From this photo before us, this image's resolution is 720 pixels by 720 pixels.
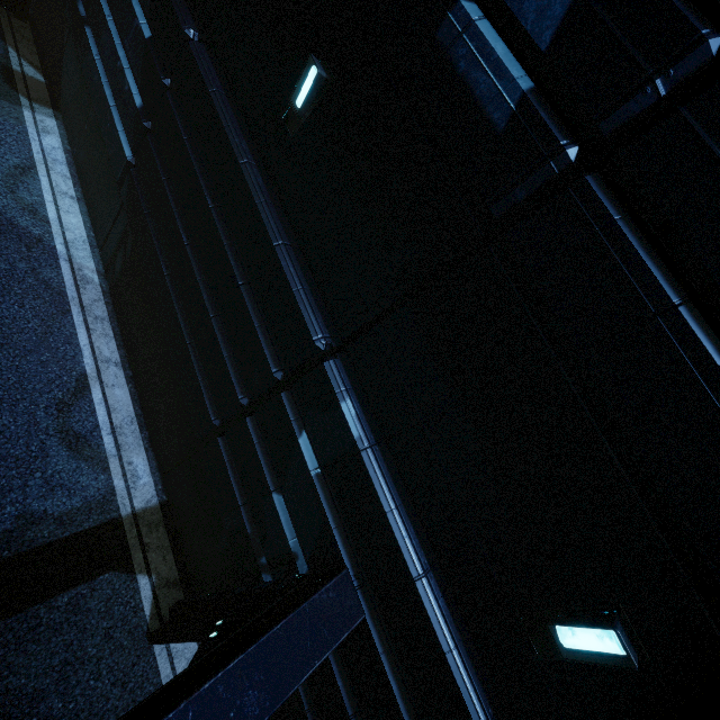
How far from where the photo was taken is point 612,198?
2.75 m

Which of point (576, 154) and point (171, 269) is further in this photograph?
point (171, 269)

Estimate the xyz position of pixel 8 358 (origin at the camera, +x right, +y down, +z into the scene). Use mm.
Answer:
(-6920, -33, 7086)

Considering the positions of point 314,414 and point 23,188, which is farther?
point 23,188

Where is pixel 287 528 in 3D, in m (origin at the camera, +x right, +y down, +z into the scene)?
(-1.05, 2.43, 5.21)

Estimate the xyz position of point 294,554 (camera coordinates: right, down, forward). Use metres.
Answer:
(-0.94, 2.76, 5.12)

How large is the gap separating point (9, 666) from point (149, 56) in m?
10.5

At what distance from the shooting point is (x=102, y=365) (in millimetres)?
8250

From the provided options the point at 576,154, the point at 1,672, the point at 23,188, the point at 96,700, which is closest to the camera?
the point at 576,154

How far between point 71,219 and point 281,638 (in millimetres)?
10928

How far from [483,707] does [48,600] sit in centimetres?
683

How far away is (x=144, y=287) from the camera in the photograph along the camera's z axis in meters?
7.93

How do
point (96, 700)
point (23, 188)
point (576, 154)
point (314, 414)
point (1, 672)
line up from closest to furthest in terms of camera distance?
point (576, 154) → point (314, 414) → point (1, 672) → point (96, 700) → point (23, 188)

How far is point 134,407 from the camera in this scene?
327 inches

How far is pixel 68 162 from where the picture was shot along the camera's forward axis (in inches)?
396

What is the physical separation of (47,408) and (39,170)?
21.8 ft

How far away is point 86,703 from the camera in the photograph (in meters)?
5.73

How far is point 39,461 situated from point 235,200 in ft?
19.9

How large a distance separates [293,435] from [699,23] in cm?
526

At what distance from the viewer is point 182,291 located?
6.54 metres

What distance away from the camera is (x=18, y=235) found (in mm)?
8266

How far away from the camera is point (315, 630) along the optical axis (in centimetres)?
382

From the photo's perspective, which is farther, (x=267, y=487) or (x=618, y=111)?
(x=267, y=487)
